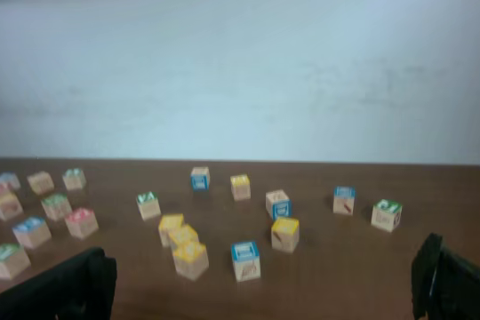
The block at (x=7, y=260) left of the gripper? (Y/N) Y
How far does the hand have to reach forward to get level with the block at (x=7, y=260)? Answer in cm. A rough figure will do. 20
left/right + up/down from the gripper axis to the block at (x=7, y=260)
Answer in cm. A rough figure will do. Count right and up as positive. -31, -20
